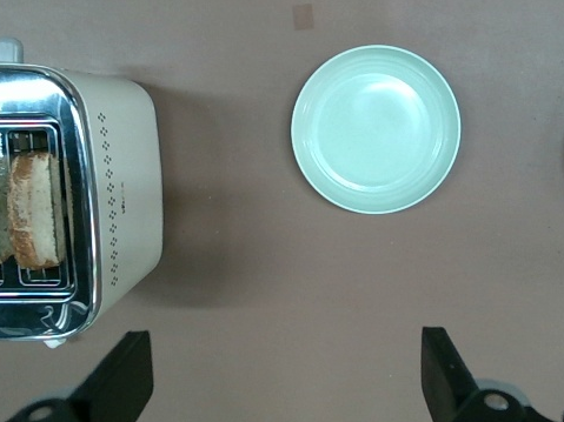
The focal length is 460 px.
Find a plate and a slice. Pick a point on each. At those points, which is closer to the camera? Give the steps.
Plate: pixel (376, 124), depth ≈ 55.2 cm
Slice: pixel (35, 212), depth ≈ 36.4 cm
Compare the depths: 36.4 < 55.2
Answer: slice
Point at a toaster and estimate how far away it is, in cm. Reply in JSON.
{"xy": [10, 106], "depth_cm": 38.5}
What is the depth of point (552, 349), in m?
0.588
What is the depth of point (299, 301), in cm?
58.9
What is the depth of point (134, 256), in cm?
48.1
